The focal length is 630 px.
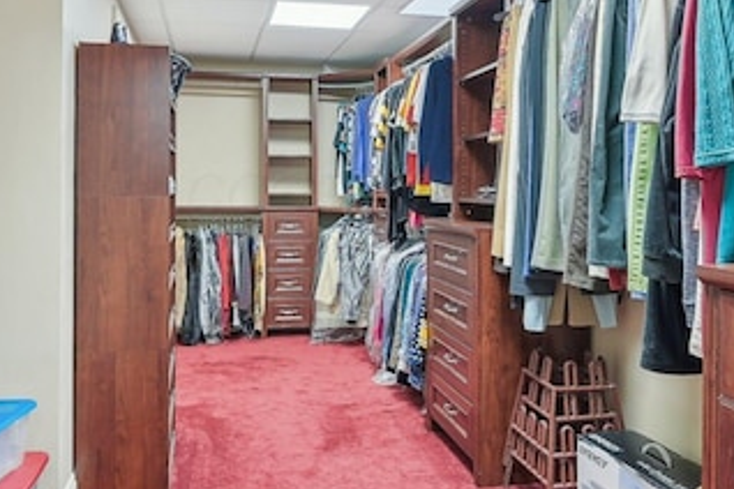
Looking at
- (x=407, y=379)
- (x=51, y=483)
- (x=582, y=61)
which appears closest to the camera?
(x=582, y=61)

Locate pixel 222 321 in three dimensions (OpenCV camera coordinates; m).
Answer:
(-1.14, 0.58, 4.89)

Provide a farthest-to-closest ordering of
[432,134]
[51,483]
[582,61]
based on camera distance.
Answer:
[432,134] > [51,483] > [582,61]

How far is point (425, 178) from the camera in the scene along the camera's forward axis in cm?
320

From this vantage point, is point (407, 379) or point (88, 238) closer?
point (88, 238)

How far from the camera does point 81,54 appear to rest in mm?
2232

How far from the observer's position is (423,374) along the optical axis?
3.46 m

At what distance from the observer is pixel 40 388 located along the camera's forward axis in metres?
2.13

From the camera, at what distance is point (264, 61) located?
5.23 m

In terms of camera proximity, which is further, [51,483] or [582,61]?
[51,483]

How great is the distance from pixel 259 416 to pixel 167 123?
5.59 feet

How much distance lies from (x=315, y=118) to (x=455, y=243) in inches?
108

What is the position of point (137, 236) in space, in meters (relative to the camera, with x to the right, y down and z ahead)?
(-0.87, -0.04, 2.32)

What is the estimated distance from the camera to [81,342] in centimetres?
230

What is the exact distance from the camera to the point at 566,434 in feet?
7.82

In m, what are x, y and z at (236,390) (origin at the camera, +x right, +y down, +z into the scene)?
(-0.78, 0.85, 3.74)

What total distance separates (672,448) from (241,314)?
348cm

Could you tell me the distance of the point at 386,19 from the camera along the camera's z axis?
3972mm

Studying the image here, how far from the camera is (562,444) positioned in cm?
239

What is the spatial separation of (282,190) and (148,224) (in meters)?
3.14

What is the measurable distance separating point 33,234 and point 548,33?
1855 millimetres

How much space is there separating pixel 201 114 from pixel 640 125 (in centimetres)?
430

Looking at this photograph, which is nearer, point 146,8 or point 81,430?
point 81,430
